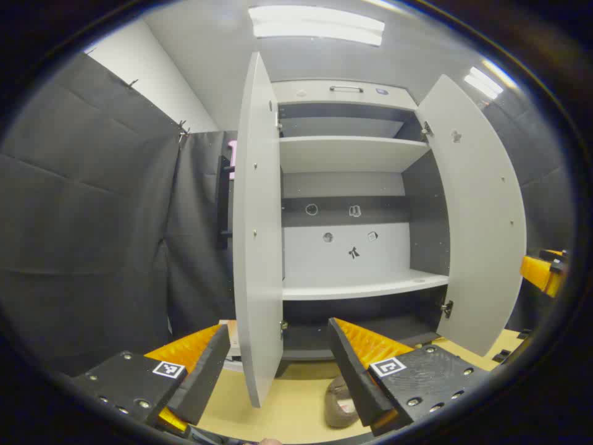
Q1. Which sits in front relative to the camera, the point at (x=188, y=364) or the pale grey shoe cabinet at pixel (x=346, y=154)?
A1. the point at (x=188, y=364)

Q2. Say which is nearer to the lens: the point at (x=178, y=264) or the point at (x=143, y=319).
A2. the point at (x=143, y=319)

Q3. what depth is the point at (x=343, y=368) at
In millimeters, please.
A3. approx. 99 mm

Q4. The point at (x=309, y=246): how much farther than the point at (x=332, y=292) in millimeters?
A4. approx. 248 mm

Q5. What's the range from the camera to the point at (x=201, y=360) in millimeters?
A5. approx. 87 mm

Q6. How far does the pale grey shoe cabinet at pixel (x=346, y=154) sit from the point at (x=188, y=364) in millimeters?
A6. approx. 644 mm

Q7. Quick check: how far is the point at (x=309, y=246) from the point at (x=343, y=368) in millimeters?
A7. approx. 621 mm

